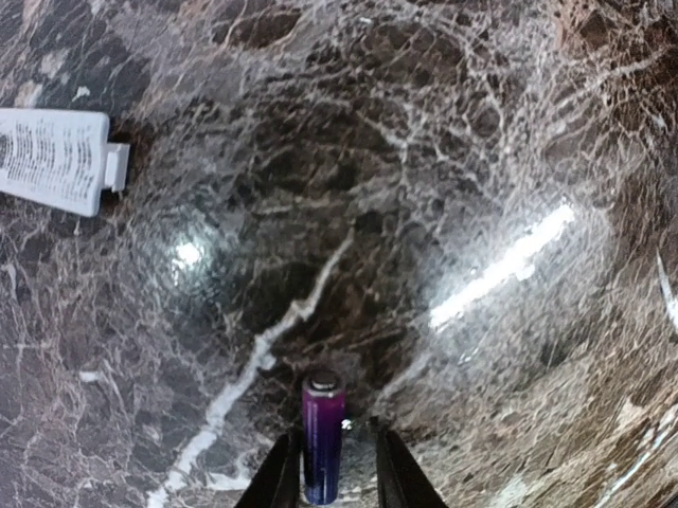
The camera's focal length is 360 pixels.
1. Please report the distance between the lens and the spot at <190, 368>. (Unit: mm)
89
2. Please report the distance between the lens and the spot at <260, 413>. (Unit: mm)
92
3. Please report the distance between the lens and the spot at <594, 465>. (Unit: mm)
100
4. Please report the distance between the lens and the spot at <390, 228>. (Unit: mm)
80
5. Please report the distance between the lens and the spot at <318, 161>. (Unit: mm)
77
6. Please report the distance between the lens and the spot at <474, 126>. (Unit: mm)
74
